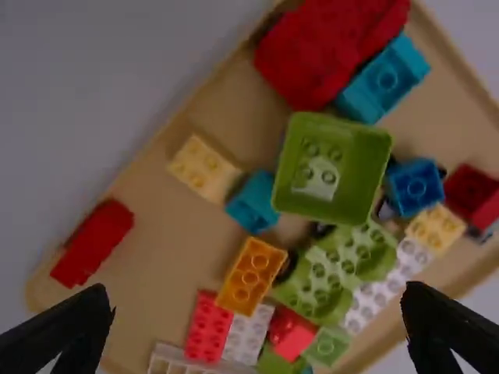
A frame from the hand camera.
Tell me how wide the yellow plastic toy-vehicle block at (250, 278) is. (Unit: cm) About 3.2 centimetres, judging by the image.
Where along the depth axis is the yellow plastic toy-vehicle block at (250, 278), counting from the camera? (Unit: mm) Around 235 millimetres.
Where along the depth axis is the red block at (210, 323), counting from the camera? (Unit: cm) Roughly 25.8 centimetres from the viewpoint.
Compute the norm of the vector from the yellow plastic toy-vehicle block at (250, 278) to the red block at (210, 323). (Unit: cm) The distance is about 6.1 centimetres.
